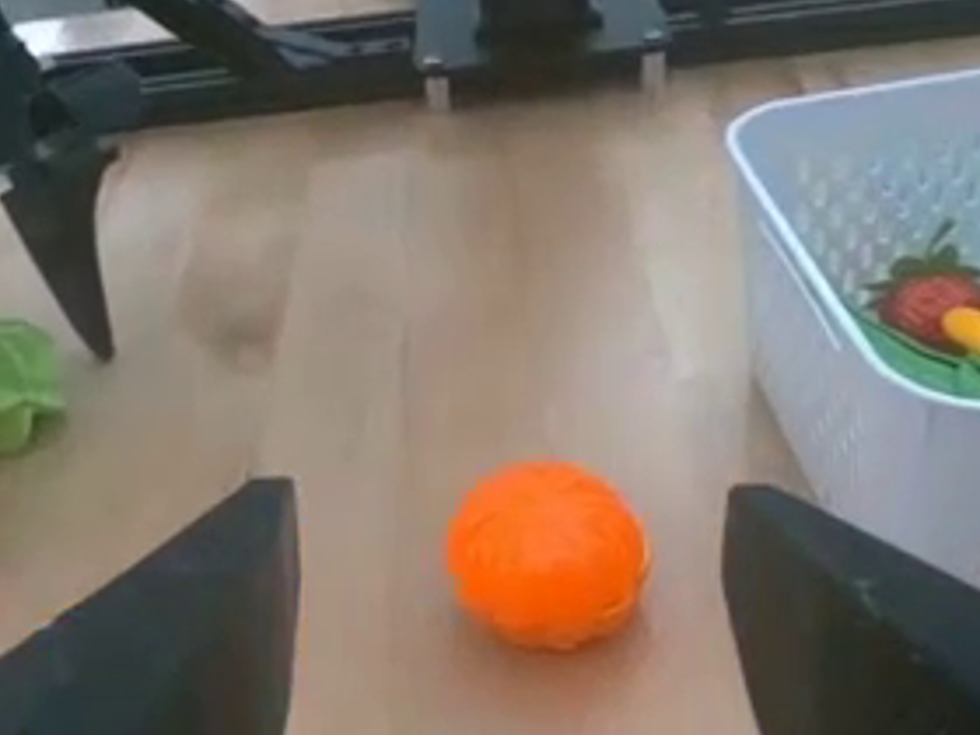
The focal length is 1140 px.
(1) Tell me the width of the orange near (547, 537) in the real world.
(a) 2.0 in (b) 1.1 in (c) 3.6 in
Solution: (a) 2.0 in
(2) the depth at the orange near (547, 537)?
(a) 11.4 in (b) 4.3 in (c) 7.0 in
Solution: (a) 11.4 in
